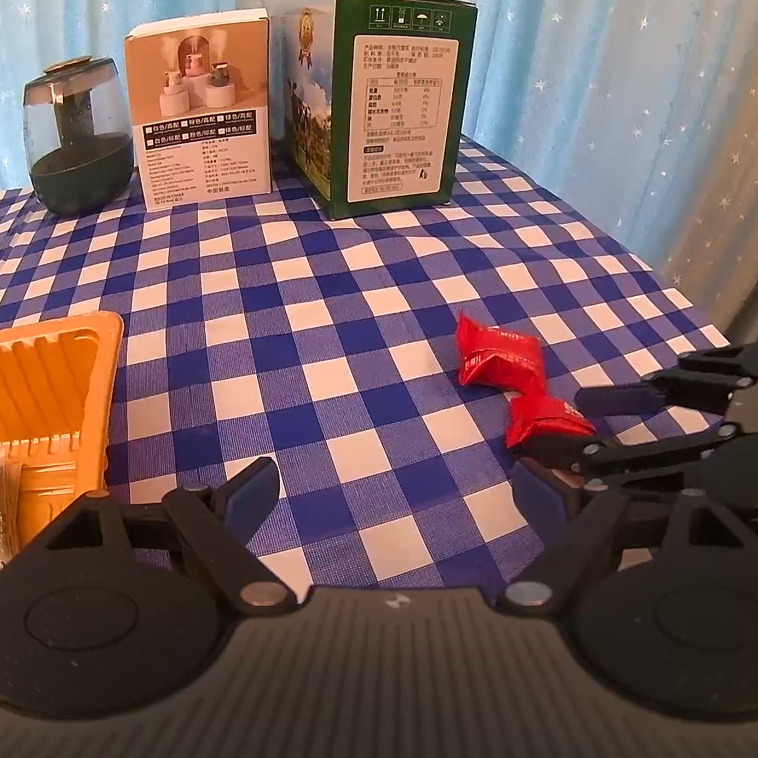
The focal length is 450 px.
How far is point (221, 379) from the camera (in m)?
0.254
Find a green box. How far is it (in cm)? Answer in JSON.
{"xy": [370, 74], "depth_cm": 30.5}
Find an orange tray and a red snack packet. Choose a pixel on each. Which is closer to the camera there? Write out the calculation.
Orange tray: at (27, 393), depth ≈ 18.9 cm
Red snack packet: at (497, 358), depth ≈ 25.5 cm
Compare the depths: 18.9 < 25.5
Answer: orange tray
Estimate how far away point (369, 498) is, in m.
0.215
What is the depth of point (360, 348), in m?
0.284
